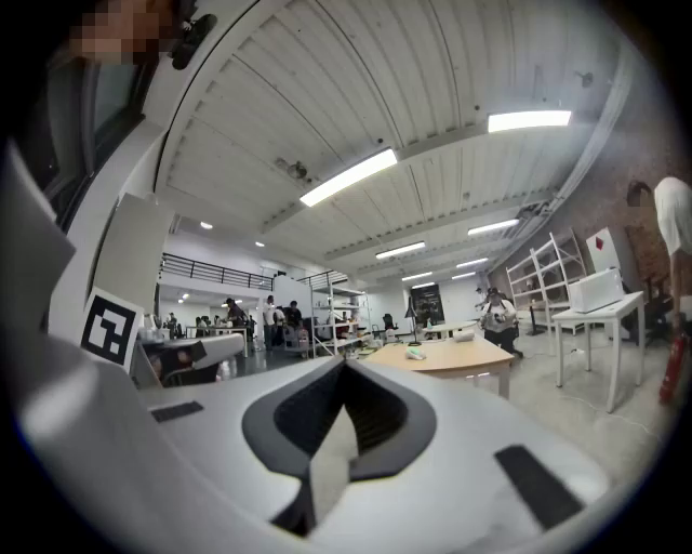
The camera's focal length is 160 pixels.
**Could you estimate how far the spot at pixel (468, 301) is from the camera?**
From the viewpoint of this photo, the spot at pixel (468, 301) is 5.55 m away.

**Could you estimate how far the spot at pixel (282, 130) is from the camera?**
From the viewpoint of this photo, the spot at pixel (282, 130) is 1.35 m away.

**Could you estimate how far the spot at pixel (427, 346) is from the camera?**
From the viewpoint of this photo, the spot at pixel (427, 346) is 1.43 m away.

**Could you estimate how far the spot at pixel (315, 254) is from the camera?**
From the viewpoint of this photo, the spot at pixel (315, 254) is 4.48 m away.

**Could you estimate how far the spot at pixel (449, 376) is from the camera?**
From the viewpoint of this photo, the spot at pixel (449, 376) is 0.75 m away.

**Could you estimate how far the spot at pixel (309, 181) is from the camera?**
From the viewpoint of this photo, the spot at pixel (309, 181) is 2.11 m away.

